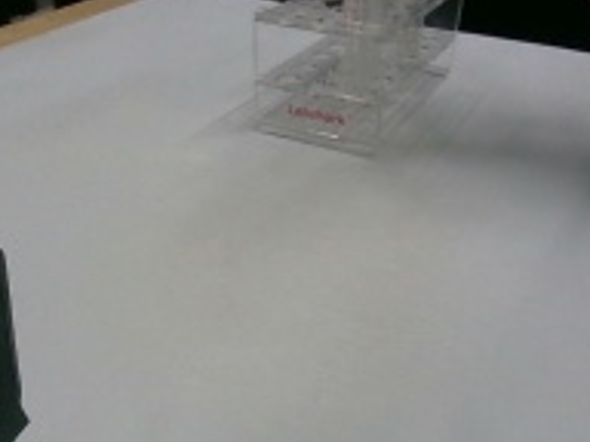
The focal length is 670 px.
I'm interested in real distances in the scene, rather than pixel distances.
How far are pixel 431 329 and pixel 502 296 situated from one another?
40 mm

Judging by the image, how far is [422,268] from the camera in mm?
301

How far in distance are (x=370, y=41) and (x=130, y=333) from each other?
213 mm

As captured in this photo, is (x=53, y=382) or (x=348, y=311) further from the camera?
(x=348, y=311)

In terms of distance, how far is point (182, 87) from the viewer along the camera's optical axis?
0.476 meters

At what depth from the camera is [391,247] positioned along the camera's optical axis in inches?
12.39

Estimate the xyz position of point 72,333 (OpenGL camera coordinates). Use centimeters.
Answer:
(-8.7, -4.4, -25.7)

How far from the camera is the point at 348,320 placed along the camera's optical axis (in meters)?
0.269

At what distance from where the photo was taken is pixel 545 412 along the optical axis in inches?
9.00

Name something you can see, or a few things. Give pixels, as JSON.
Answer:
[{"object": "clear plastic rack", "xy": [351, 75]}]

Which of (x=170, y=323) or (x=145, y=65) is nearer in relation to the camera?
(x=170, y=323)

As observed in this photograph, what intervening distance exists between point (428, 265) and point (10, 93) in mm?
318

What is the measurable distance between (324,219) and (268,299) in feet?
0.228

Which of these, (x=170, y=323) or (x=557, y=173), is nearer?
(x=170, y=323)

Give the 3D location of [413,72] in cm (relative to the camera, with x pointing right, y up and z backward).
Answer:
(8.1, 10.2, -46.6)

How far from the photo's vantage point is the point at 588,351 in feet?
0.837

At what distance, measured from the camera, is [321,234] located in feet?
1.056

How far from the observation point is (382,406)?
0.755ft
